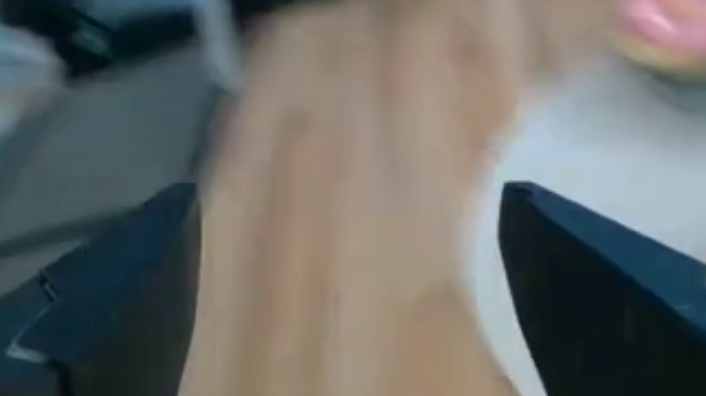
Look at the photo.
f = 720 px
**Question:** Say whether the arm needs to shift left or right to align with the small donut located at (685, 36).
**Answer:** Right!

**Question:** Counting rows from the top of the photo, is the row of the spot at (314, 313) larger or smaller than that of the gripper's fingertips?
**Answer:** The row number is larger for the spot at (314, 313).

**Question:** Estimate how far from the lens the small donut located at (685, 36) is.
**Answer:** It's roughly 46.2 centimeters from the lens.

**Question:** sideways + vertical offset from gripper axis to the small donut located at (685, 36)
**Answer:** Go 24.1 centimeters right and 6.5 centimeters down.

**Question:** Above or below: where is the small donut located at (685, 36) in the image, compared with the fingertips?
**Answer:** In the image, the small donut located at (685, 36) is above the fingertips.

